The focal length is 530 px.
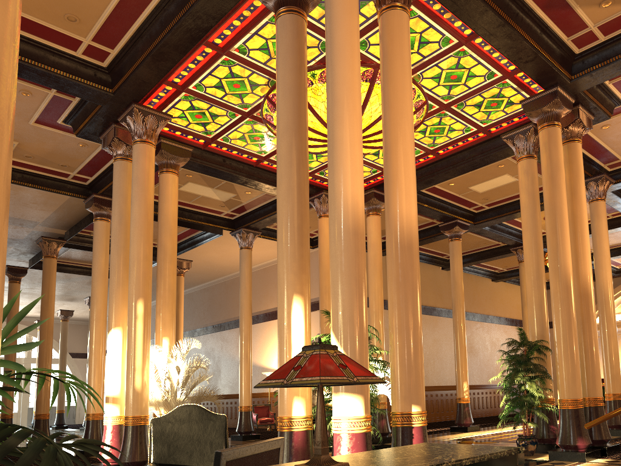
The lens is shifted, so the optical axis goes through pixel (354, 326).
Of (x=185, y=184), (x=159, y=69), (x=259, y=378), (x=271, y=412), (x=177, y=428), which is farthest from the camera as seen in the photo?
(x=259, y=378)

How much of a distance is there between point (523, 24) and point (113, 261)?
23.9 ft

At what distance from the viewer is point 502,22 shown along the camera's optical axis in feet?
22.7

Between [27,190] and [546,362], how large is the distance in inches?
492

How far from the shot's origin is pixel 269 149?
10.8 metres

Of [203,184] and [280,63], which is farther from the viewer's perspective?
[203,184]

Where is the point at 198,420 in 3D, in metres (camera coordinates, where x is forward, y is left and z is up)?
(3.97, 1.15, -0.71)

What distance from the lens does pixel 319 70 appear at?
8097 mm

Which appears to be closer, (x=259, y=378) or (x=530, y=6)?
(x=530, y=6)

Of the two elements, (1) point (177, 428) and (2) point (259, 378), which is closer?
(1) point (177, 428)

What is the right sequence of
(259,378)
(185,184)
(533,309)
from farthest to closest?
(259,378), (185,184), (533,309)

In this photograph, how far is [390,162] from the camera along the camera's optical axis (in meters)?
5.65

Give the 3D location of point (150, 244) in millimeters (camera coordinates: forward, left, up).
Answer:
(8533, 3287, 1339)

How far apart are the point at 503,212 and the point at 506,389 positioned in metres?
7.53

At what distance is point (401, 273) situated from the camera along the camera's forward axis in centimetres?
546

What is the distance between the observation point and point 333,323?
488cm

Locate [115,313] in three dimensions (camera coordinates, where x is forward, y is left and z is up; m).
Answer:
(8.87, 3.98, 0.23)

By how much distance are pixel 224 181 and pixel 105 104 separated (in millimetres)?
4057

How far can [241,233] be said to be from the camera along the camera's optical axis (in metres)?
14.9

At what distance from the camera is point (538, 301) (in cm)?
943

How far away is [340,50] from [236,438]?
11175mm

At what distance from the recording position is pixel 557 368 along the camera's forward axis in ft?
27.1

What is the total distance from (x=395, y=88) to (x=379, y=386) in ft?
22.5
